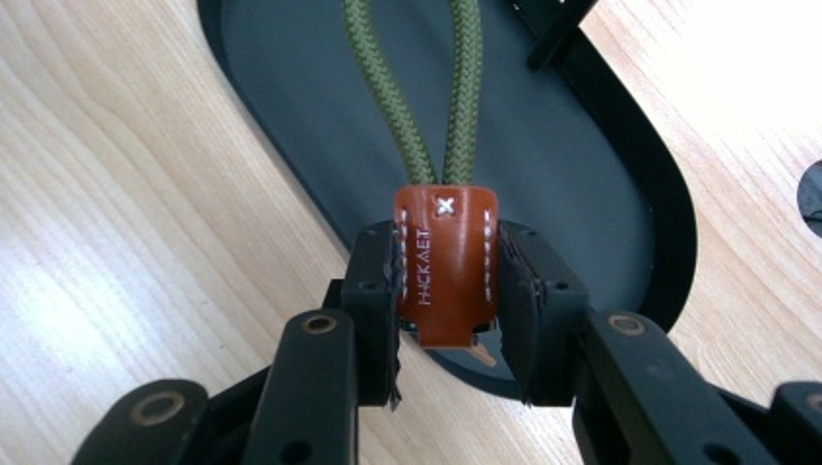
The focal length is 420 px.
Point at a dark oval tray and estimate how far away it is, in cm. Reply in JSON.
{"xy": [578, 169], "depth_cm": 22.9}
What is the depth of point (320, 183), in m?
0.222
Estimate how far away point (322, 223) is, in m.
0.220
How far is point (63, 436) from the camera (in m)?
0.204
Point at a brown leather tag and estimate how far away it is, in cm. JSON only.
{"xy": [446, 217], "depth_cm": 8.2}
